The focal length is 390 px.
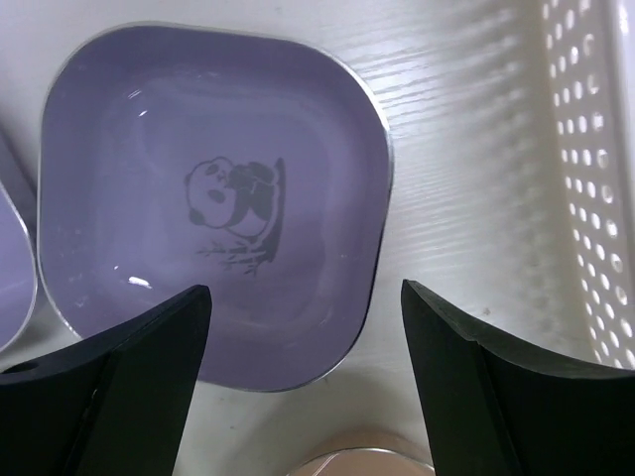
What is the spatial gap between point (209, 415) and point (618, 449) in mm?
204

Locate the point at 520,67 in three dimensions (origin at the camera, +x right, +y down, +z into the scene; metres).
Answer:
(0.087, -0.075, 0.169)

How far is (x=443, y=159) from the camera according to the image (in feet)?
0.58

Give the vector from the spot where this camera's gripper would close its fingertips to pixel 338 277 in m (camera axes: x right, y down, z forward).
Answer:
(0.015, -0.001, 0.043)

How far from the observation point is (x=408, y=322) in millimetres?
141

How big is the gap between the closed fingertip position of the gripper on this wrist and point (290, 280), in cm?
4.7

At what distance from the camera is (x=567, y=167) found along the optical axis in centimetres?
17.2

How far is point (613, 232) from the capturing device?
0.17m

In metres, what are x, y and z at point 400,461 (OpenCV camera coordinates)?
(0.042, 0.115, 0.202)

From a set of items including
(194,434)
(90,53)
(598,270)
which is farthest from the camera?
(194,434)

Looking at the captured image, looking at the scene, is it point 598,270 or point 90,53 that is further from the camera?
point 598,270

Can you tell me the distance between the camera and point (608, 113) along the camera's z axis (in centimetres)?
16.5

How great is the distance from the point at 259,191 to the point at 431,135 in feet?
0.28

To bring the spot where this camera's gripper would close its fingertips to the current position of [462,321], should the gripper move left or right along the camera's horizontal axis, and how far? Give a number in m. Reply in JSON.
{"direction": "right", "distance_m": 0.042}

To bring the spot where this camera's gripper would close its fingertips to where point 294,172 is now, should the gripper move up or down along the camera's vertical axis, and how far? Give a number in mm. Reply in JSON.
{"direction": "up", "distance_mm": 52}

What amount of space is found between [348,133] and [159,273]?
0.12 meters

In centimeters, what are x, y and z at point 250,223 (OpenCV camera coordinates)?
(-3.4, -0.8, 19.2)

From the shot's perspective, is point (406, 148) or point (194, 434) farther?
point (194, 434)

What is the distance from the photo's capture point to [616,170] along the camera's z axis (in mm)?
167

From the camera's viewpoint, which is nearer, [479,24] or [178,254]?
[479,24]

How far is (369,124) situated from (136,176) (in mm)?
116

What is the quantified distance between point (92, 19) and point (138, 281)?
128 millimetres

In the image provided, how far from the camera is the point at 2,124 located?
19.5 cm

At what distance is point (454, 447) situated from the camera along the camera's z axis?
9.3 centimetres

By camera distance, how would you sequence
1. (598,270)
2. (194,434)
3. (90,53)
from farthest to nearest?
(194,434) > (598,270) > (90,53)

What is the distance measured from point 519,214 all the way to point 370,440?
135 mm

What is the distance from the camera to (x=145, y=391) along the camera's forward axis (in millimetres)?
94
